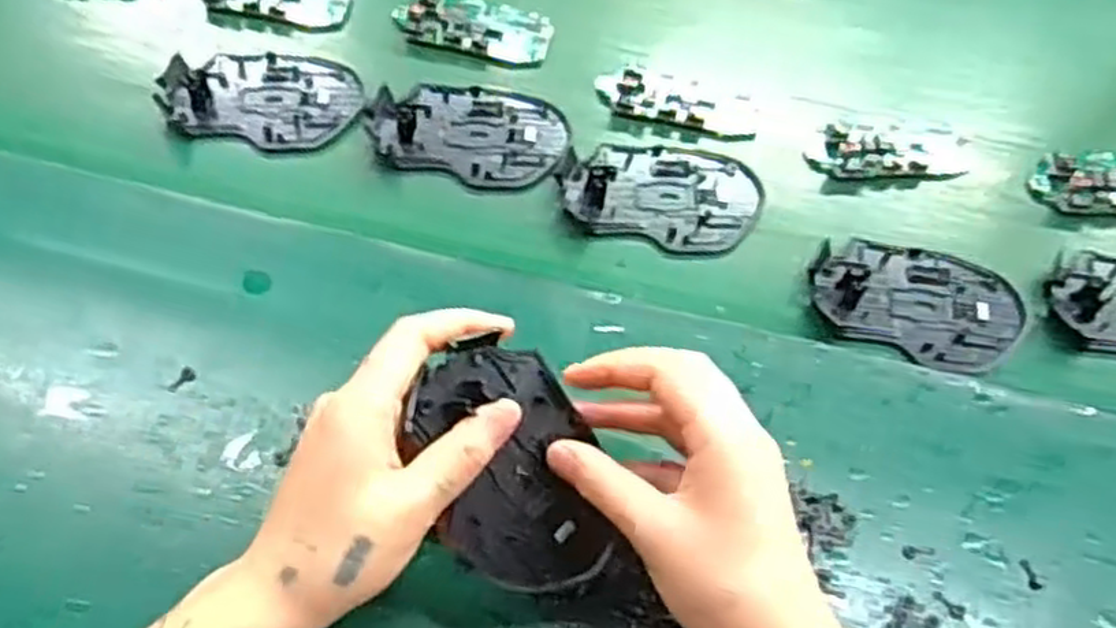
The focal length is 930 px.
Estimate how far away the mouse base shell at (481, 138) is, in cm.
54.6
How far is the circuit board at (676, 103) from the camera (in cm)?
56.1
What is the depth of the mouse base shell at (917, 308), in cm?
50.3
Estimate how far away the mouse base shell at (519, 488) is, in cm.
38.5
